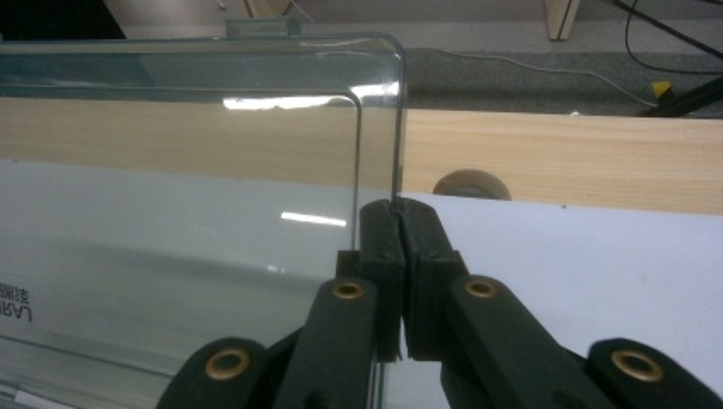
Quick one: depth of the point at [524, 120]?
Roughly 273 millimetres.
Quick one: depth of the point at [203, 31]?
Roughly 1792 millimetres.
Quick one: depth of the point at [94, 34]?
Roughly 1113 millimetres.
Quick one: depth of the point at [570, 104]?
Roughly 1182 millimetres.
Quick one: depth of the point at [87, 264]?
Roughly 209 millimetres.
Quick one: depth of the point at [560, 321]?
Roughly 170 millimetres.
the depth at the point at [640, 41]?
Roughly 1296 millimetres.
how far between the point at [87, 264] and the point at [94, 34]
Roughly 1244 millimetres.
